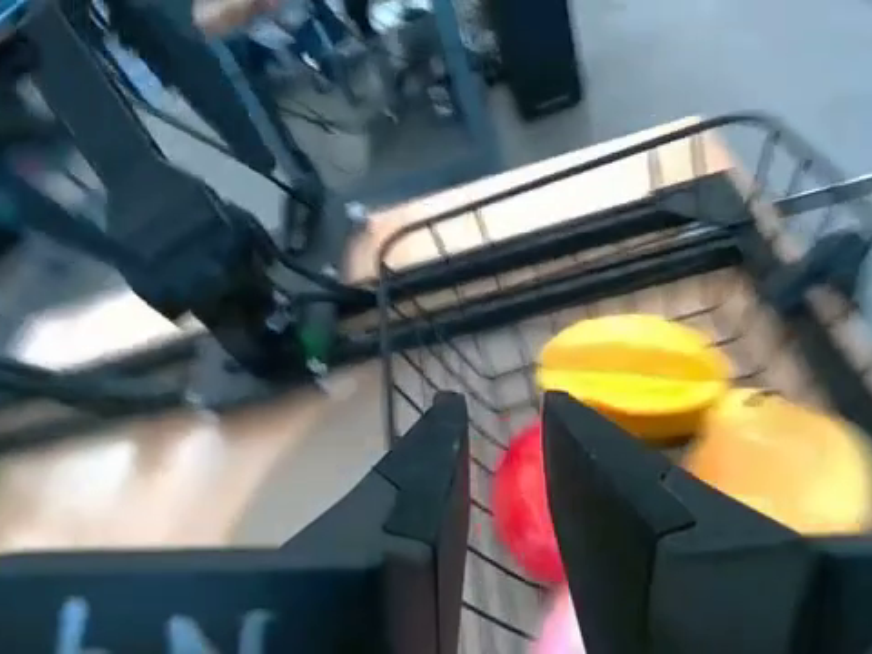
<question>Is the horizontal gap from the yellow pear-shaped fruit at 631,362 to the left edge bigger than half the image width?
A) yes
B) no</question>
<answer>A) yes</answer>
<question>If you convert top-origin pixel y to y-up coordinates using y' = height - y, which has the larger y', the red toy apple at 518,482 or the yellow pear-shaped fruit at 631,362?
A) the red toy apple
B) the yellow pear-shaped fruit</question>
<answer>B) the yellow pear-shaped fruit</answer>
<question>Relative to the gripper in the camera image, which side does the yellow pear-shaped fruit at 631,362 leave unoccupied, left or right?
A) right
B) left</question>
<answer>B) left</answer>
